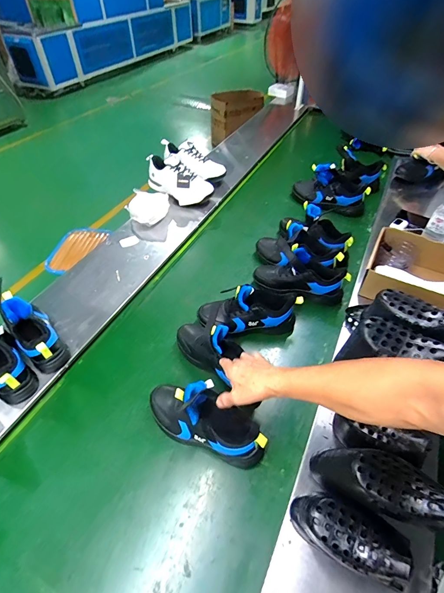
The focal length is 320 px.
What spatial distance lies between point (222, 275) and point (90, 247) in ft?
2.863

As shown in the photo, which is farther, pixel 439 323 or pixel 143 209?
pixel 143 209

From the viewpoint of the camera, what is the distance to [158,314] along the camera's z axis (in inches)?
36.12

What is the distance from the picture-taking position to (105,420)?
0.708 meters

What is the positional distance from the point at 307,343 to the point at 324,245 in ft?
1.152

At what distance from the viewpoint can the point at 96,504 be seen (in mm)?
595

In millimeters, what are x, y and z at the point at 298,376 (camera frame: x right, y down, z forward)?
(115, 120, 473)

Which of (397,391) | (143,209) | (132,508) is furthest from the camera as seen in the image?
(143,209)

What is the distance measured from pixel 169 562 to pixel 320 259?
77.6cm

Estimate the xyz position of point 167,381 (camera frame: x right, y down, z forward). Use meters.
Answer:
(-0.135, 0.211, 0.785)

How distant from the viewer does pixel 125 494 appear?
60.7 cm

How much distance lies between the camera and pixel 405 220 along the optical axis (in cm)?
110.3

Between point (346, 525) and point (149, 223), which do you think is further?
point (149, 223)

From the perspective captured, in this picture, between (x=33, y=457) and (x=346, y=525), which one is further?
(x=33, y=457)

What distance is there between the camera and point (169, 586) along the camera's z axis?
525mm

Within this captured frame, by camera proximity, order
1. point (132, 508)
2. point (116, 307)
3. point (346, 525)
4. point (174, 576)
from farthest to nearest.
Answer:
point (116, 307) → point (132, 508) → point (174, 576) → point (346, 525)

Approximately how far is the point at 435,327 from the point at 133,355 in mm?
689

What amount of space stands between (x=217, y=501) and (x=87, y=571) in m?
0.238

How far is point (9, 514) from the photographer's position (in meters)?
0.592

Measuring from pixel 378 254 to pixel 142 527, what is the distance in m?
0.896

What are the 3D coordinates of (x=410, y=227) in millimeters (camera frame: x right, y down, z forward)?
(667, -246, 1116)

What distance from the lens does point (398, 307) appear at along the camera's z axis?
0.599 m

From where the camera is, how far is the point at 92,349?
83.8 centimetres
